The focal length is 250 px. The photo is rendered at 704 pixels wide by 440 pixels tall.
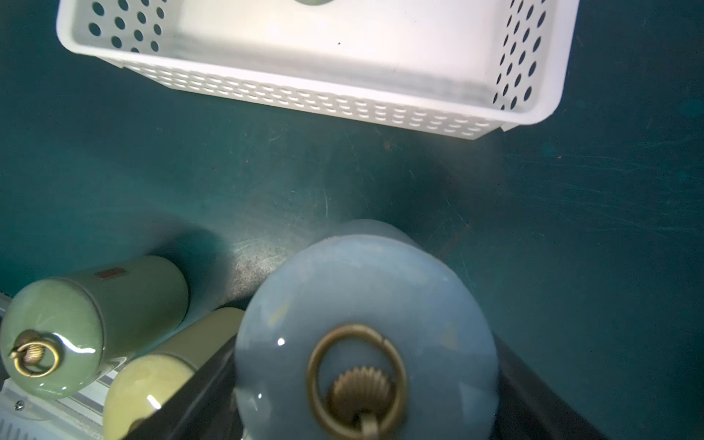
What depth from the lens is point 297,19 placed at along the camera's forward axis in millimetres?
244

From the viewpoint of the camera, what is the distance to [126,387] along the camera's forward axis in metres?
0.161

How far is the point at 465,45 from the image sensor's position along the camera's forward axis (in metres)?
0.231

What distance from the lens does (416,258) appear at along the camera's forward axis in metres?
0.075

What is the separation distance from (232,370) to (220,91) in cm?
23.3

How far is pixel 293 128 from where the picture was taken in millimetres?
247

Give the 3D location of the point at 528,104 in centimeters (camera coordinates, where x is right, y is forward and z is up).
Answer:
(11.4, 15.8, 6.4)

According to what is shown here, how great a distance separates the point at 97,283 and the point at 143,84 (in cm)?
19.2

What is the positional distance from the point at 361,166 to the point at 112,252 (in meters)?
0.280

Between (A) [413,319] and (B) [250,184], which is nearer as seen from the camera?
(A) [413,319]

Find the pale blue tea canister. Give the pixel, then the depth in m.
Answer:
(361, 281), 0.073 m

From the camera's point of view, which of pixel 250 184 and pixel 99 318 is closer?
pixel 99 318

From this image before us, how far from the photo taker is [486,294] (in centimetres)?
23.2

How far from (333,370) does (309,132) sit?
21.3 centimetres

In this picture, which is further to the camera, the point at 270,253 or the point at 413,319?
the point at 270,253

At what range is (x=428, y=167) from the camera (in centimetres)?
23.6

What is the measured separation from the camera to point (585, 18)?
22.1cm

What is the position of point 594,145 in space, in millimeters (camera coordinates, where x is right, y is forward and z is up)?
(219, 222, 55)
